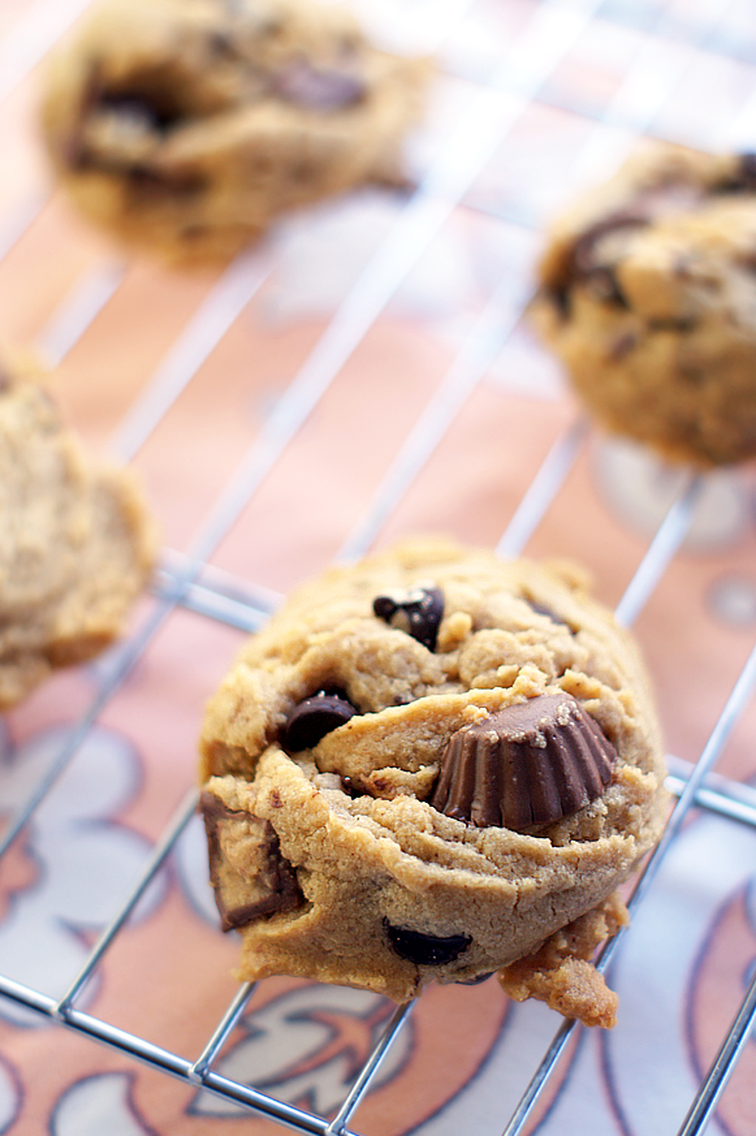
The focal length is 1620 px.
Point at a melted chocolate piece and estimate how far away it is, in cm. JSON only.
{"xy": [525, 765], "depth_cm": 18.1}
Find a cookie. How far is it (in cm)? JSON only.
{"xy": [435, 778], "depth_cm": 18.7}
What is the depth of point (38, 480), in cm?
22.2
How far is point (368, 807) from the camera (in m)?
0.186
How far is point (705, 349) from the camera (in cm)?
22.8
